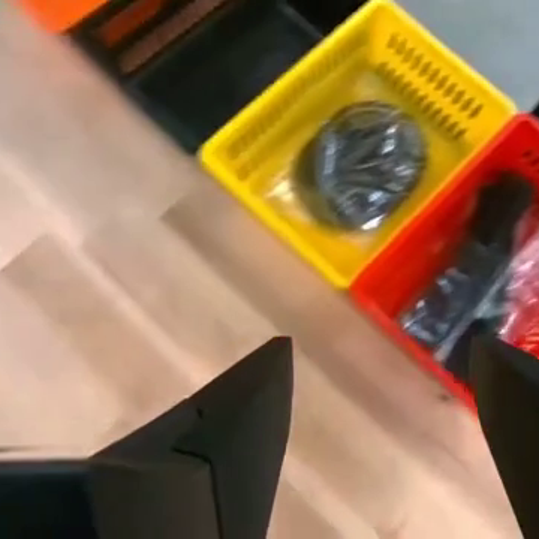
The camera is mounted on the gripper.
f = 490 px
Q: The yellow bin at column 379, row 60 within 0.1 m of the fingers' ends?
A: No.
